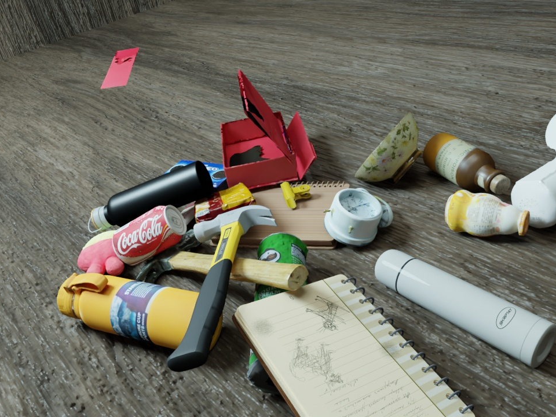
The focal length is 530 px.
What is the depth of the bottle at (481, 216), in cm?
75.4
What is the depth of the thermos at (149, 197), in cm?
90.3
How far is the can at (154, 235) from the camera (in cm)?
82.3
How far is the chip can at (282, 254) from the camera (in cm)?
66.9
